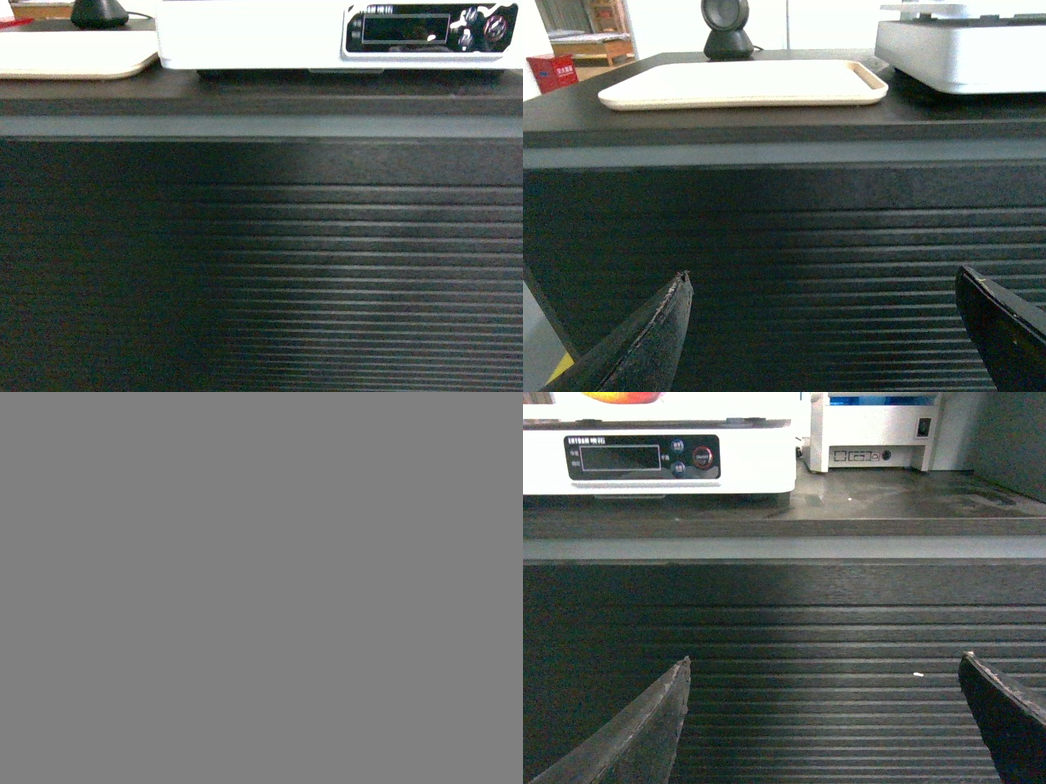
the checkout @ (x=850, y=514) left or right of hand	right
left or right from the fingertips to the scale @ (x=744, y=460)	left
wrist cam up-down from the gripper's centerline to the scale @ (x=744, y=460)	up 0.028 meters
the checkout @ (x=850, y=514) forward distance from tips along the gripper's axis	0.222 meters
